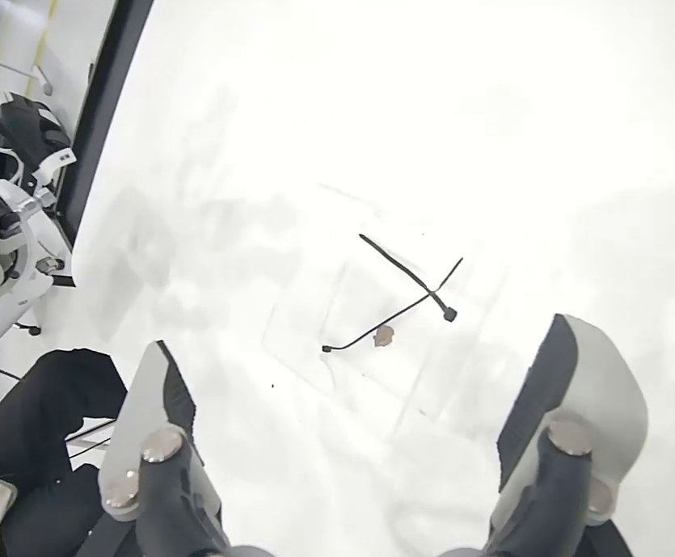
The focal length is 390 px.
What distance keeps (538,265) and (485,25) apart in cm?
12.7

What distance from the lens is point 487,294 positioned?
0.595 feet

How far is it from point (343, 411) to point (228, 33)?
31.1cm

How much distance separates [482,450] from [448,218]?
11.5 cm

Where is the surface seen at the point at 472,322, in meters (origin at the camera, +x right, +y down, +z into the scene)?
(0.064, 0.023, 0.185)

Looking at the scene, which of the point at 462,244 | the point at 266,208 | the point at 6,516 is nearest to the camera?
the point at 462,244

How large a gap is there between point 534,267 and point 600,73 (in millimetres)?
90

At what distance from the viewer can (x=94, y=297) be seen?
1.480 ft

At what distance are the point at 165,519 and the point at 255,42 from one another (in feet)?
1.07

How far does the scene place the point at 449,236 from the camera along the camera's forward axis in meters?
0.20

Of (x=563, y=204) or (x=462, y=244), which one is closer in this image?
(x=563, y=204)

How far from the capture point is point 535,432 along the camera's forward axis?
0.249 feet

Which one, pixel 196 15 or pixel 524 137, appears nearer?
pixel 524 137

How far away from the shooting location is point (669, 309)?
13.6 centimetres

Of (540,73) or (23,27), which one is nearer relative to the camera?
(540,73)

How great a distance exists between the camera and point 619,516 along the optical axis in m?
0.14

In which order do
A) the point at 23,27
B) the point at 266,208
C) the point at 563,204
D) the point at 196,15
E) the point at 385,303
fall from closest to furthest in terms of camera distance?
1. the point at 563,204
2. the point at 385,303
3. the point at 266,208
4. the point at 196,15
5. the point at 23,27

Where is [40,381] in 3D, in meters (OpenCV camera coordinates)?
(-0.614, 0.214, 0.813)

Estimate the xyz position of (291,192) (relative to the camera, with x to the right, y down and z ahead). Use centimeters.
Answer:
(-3.3, -5.5, 26.9)

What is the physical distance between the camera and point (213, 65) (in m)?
0.34

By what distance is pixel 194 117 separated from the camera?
349mm

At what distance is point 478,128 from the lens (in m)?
0.19

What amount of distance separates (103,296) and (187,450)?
42.0 cm
